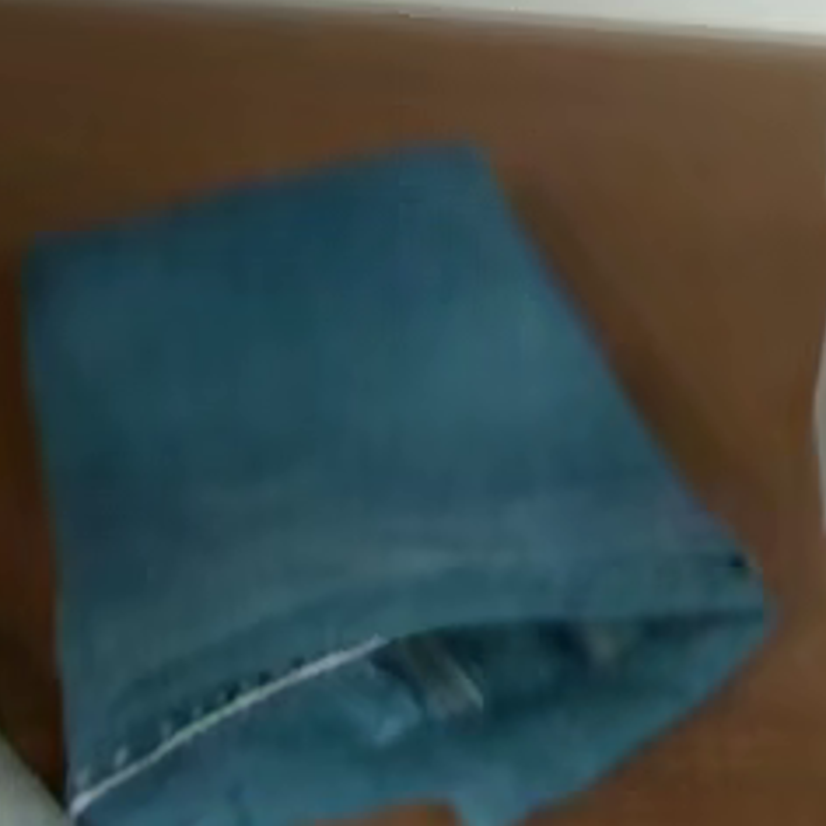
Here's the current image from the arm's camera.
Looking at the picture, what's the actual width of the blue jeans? around 18.4cm
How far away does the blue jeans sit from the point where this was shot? around 31.1cm
